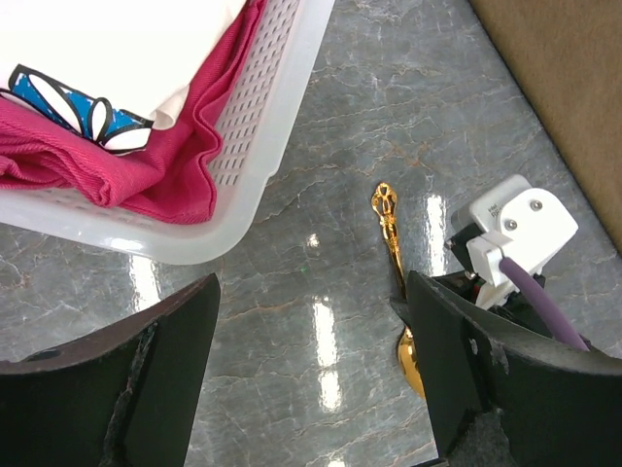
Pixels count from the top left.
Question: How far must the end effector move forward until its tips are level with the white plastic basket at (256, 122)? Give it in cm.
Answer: 10.8 cm.

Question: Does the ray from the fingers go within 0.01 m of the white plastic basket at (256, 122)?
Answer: No.

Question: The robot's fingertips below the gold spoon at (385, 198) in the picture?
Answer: Yes.

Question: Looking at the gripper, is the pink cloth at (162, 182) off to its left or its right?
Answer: Left.

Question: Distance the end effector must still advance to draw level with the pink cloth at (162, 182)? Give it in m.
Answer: 0.108 m.

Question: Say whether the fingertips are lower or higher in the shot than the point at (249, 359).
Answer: Higher.

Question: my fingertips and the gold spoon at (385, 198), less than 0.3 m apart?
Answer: Yes.

